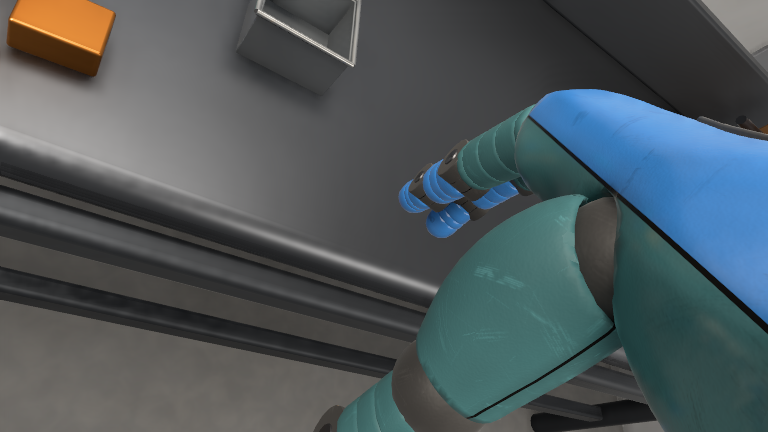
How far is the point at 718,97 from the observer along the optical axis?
4.291ft

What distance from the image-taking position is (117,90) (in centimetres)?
40.6

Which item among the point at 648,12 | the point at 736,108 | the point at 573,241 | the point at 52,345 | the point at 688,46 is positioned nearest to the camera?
the point at 573,241

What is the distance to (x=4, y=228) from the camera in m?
0.367

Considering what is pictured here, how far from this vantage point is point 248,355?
1253 millimetres

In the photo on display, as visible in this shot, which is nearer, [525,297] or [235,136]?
[525,297]

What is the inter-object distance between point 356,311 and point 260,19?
0.297m

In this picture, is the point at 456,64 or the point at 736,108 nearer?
the point at 456,64

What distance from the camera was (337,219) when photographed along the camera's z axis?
0.489 meters

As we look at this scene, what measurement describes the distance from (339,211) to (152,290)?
870 millimetres

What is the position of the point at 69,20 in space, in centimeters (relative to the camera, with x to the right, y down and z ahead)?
(-23.6, -14.7, 37.3)

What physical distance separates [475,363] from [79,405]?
116.8 cm

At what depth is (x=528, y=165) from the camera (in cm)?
11.4

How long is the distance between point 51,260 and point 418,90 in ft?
2.995

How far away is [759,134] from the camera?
0.259ft

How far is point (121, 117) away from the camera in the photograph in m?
0.399

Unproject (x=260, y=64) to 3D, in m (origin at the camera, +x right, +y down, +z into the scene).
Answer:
(-0.127, -0.155, 0.510)

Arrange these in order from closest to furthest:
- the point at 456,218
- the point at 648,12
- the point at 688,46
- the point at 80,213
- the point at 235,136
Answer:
the point at 456,218, the point at 80,213, the point at 235,136, the point at 648,12, the point at 688,46

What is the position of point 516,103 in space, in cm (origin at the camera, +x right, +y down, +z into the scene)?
(21.8, -18.5, 81.8)

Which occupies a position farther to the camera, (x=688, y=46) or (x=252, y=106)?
(x=688, y=46)

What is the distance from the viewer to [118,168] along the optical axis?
14.99 inches

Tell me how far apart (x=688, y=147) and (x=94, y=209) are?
4.335ft

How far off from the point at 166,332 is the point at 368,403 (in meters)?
0.930
